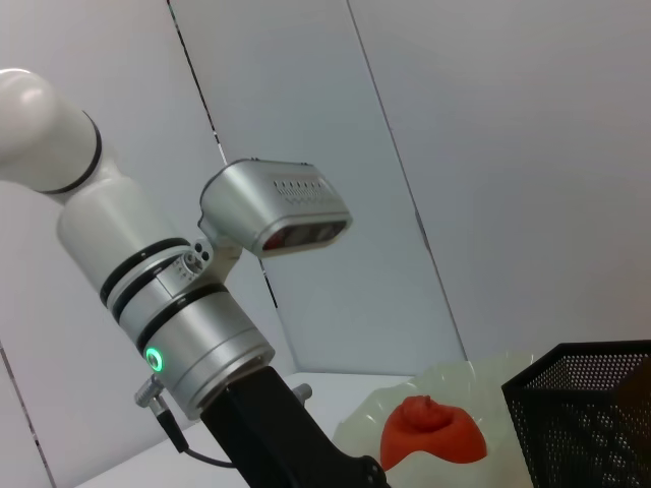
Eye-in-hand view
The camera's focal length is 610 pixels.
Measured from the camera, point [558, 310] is 60.5 centimetres away.
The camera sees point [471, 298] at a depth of 69.0 centimetres.
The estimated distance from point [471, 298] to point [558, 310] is 10.7 centimetres.
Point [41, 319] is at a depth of 85.3 centimetres.
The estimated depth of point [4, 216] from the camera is 83.7 centimetres.
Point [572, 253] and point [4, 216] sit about 71.5 centimetres from each other.
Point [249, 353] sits 34.8 centimetres from the camera.
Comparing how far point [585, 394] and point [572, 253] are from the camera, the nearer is point [585, 394].
